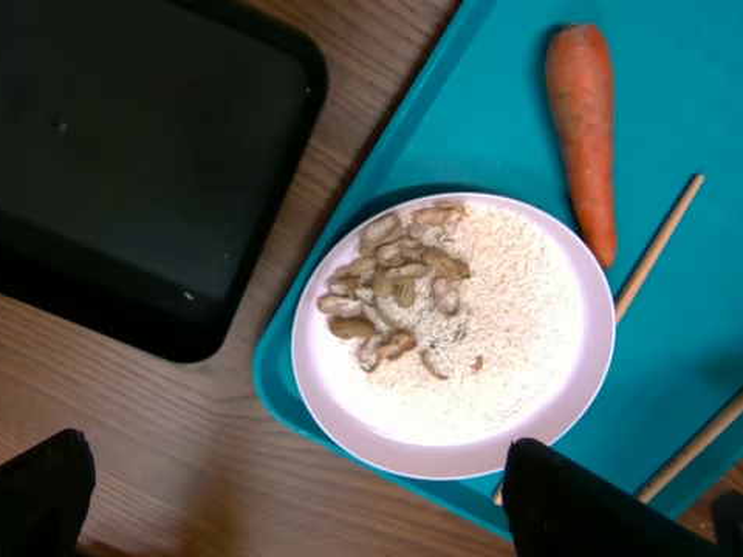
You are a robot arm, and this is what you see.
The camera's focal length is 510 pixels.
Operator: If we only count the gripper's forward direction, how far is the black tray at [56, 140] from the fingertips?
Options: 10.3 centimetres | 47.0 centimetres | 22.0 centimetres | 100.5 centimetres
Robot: 22.0 centimetres
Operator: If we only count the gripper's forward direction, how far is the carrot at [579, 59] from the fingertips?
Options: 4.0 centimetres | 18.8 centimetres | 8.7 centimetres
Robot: 18.8 centimetres
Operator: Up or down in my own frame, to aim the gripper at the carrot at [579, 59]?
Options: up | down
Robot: up
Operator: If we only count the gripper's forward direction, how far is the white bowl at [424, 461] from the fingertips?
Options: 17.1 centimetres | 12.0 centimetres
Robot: 17.1 centimetres
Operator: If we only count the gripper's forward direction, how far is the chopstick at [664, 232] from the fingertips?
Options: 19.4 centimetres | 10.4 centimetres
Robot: 19.4 centimetres
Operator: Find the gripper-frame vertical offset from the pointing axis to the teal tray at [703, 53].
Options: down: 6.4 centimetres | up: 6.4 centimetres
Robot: up: 6.4 centimetres
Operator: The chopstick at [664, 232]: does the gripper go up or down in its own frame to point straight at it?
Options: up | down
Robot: down
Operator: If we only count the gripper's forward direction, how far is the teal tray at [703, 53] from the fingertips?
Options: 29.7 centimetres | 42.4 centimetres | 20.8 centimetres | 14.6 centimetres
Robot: 20.8 centimetres
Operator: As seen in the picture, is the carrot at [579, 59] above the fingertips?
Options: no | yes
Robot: yes
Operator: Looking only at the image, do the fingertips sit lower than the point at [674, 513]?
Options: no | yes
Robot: no
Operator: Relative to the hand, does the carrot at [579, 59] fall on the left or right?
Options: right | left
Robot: right
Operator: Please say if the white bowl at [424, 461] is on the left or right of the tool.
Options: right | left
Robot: right
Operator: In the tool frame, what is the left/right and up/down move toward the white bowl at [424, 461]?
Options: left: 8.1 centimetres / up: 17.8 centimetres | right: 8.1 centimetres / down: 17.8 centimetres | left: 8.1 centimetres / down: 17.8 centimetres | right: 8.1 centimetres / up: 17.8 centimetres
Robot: right: 8.1 centimetres / down: 17.8 centimetres
